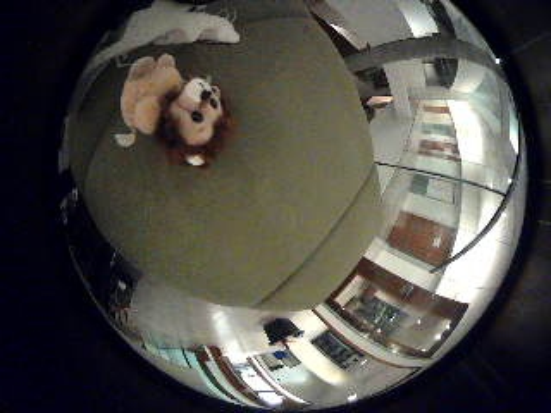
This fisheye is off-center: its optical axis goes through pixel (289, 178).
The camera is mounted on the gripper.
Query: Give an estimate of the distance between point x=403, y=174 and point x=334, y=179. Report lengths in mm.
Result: 3178 mm
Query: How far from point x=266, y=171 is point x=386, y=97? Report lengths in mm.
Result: 7035 mm
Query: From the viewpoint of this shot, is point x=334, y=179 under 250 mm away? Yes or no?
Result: no
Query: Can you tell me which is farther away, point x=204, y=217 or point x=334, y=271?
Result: point x=334, y=271
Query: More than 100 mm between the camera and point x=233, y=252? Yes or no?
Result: yes
